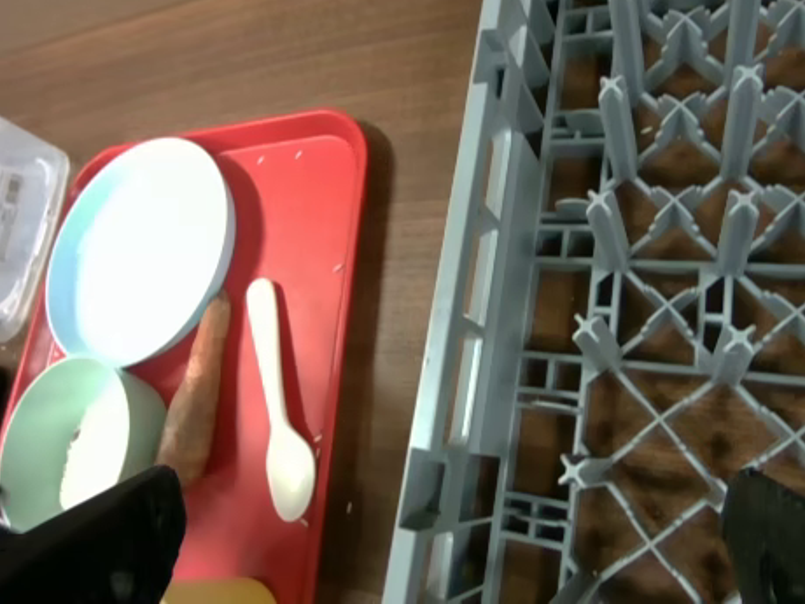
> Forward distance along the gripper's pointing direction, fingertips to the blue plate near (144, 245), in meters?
Roughly 0.344 meters
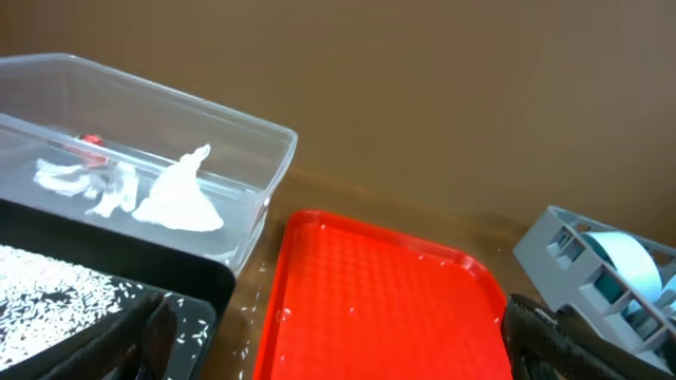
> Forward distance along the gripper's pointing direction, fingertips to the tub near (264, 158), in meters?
Roughly 0.356 meters
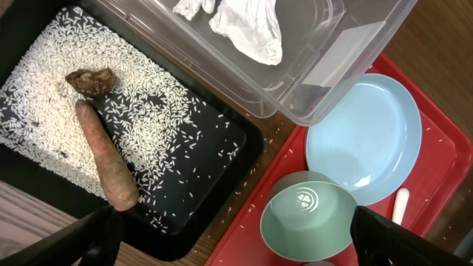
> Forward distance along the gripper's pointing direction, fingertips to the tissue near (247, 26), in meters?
Roughly 0.225 meters
